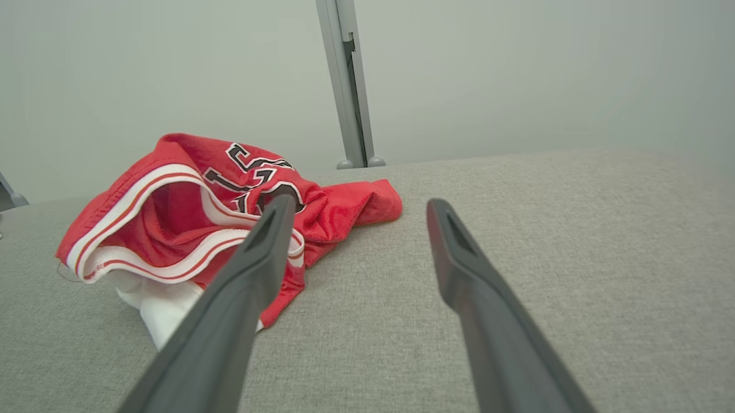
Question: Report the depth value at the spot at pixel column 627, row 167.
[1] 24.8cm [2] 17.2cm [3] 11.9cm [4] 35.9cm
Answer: 4

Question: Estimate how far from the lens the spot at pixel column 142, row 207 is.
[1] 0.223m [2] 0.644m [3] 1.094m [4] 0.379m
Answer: 1

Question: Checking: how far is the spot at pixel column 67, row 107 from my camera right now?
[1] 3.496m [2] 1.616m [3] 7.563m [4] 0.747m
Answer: 4

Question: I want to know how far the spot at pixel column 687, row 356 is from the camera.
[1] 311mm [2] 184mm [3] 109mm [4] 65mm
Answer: 2

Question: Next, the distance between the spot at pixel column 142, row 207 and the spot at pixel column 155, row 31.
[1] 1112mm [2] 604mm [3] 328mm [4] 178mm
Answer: 2

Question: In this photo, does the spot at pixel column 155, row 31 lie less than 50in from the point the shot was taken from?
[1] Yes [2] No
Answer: 1

